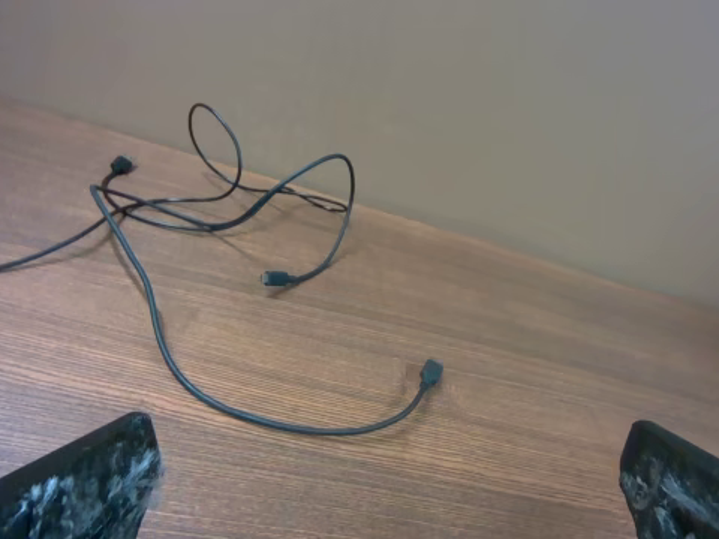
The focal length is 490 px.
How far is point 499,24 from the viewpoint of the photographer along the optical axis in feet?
1.711

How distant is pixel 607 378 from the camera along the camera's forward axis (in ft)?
1.467

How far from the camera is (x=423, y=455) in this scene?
0.313m

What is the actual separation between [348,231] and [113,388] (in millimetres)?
308

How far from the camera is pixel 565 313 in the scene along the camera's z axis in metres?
0.534

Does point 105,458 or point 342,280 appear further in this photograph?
point 342,280

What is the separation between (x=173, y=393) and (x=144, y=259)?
144 millimetres

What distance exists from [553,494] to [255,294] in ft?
0.877

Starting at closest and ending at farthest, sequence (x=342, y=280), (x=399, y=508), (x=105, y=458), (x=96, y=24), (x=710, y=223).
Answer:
1. (x=105, y=458)
2. (x=399, y=508)
3. (x=342, y=280)
4. (x=96, y=24)
5. (x=710, y=223)

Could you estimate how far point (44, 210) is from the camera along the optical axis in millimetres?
422

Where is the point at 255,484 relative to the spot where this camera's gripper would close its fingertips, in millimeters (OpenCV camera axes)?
(-62, 83, 172)

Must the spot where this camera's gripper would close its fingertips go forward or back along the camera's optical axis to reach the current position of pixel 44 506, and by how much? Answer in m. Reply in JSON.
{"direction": "back", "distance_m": 0.026}

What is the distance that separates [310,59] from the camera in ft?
1.805

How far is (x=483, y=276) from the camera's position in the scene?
55.0 cm

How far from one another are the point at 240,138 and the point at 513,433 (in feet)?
1.490

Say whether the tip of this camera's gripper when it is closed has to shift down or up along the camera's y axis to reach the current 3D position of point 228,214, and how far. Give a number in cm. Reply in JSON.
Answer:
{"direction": "up", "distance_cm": 8.9}

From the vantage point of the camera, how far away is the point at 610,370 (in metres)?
0.462

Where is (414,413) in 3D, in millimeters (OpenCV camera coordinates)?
(39, 103, 342)

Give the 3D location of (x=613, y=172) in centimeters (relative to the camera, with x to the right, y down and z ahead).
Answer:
(32.5, -12.4, 59.7)

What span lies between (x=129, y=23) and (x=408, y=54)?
30.4cm

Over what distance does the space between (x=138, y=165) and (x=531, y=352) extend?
45.1cm

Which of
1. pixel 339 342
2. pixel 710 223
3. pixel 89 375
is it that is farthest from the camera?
pixel 710 223

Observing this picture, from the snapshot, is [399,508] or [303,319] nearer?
[399,508]

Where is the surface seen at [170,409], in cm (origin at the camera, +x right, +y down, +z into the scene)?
(-11.0, 8.2, 29.2)

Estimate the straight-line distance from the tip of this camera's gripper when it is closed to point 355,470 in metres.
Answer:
0.213

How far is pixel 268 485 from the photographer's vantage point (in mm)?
268
